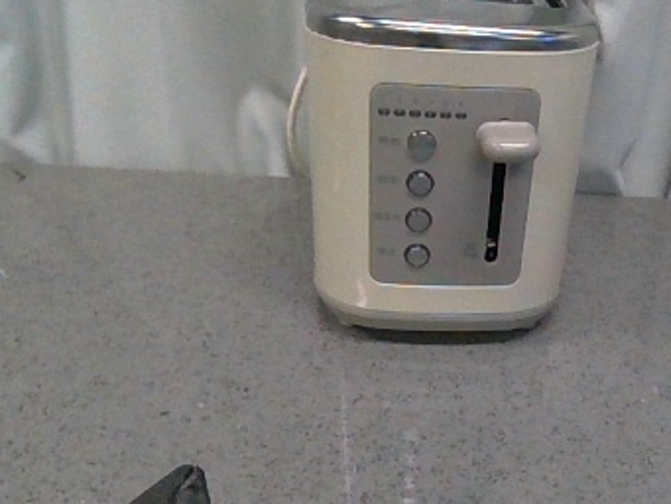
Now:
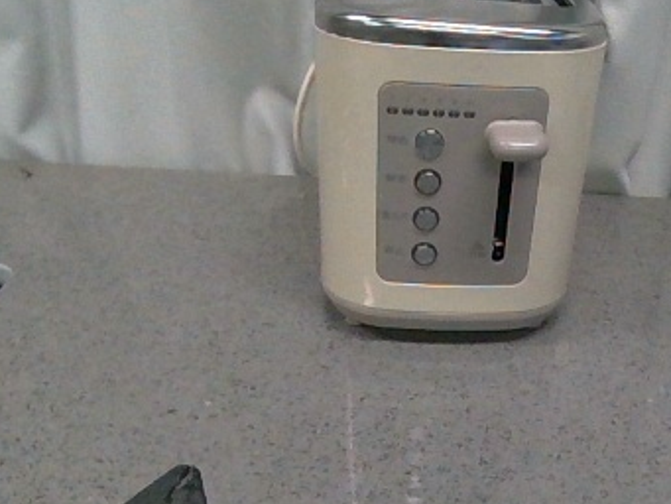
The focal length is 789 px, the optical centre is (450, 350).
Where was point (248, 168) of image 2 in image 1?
[242, 169]
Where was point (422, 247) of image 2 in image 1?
[414, 248]
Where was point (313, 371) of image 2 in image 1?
[307, 372]
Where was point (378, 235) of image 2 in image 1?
[371, 236]
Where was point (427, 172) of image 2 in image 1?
[420, 173]
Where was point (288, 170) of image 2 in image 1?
[282, 171]
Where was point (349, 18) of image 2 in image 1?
[340, 20]
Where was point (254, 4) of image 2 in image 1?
[247, 5]
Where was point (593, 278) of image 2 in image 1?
[587, 278]
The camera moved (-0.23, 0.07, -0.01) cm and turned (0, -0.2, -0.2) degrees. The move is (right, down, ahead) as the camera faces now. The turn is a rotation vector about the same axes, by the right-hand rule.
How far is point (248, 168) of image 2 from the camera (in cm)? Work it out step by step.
In image 1: (242, 169)
Lens distortion: small
Without the rotation = (242, 169) rotated by (0, 0.2, 0.2) degrees = (246, 168)
Disparity in x = 246 − 248 = -2 px, too small to triangulate
Depth by eye ≈ 70.5 cm
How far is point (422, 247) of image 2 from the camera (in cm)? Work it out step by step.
In image 1: (414, 248)
Lens distortion: small
Without the rotation = (414, 248) rotated by (0, 0.2, 0.2) degrees = (417, 248)
Disparity in x = 417 − 422 = -5 px, too small to triangulate
Depth by eye ≈ 43.8 cm
